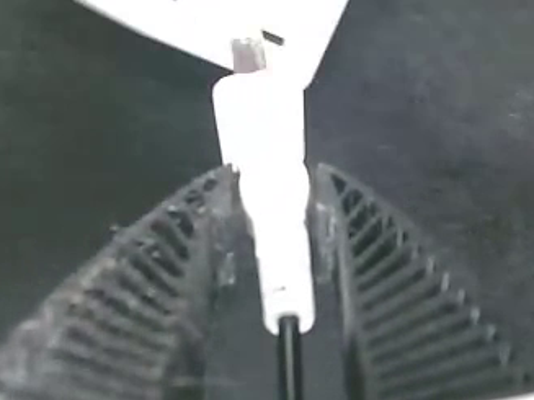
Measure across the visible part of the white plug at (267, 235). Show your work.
Real size ≈ 4.4 cm
Edge pixels: (256, 72), (275, 333)
Size in the image = √((275 − 256)² + (333 − 72)²) = 262 px
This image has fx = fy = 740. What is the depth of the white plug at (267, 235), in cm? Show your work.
Distance = focal length × real size ÷ size in the image = 740 × 4.4 ÷ 262 = 12.4 cm
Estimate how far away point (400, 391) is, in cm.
8.3
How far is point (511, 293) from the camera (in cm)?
17.4
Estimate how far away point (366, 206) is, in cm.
11.8
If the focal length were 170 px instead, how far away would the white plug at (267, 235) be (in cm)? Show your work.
Distance = focal length × real size ÷ size in the image = 170 × 4.4 ÷ 262 = 2.9 cm
